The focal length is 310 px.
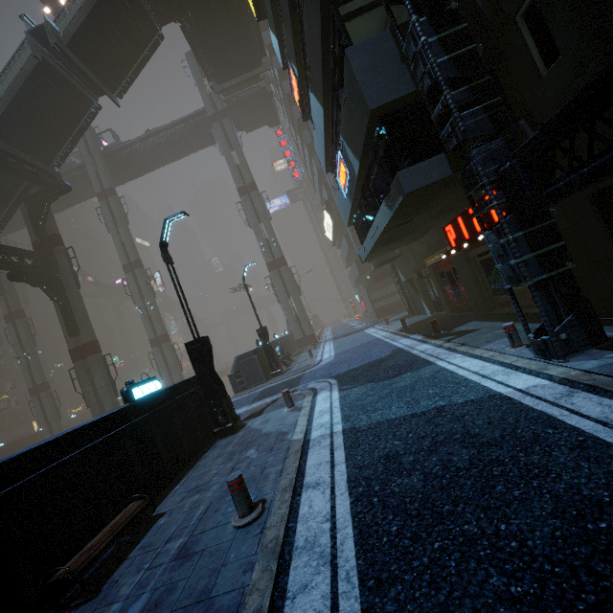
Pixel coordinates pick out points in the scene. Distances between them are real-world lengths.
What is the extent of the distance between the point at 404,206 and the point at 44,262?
26863mm

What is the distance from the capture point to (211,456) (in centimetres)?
777

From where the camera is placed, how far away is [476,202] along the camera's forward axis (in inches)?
354

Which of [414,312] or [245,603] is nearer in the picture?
[245,603]

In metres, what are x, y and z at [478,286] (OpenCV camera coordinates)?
(6.40, -0.73, 11.41)

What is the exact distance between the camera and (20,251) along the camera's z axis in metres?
21.1

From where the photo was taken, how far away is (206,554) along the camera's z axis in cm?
386

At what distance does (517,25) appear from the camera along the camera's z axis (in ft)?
19.8

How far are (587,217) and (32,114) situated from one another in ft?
96.8

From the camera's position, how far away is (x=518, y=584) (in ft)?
7.01

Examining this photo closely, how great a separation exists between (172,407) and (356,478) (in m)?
5.73

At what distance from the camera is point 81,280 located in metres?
62.3

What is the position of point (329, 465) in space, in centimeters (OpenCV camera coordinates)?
(36, 254, 488)

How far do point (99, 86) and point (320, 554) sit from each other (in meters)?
29.1

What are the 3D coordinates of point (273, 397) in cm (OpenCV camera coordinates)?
(-133, 364, 1233)

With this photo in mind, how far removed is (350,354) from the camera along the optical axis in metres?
15.4

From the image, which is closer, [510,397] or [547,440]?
[547,440]

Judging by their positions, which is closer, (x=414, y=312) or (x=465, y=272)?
(x=465, y=272)

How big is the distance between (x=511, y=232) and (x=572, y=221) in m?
2.36

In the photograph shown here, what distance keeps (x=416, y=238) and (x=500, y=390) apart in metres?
10.3

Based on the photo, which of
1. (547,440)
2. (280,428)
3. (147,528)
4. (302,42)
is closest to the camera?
(547,440)

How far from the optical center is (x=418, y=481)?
3.66m

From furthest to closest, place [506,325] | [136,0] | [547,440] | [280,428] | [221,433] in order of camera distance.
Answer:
1. [136,0]
2. [221,433]
3. [280,428]
4. [506,325]
5. [547,440]
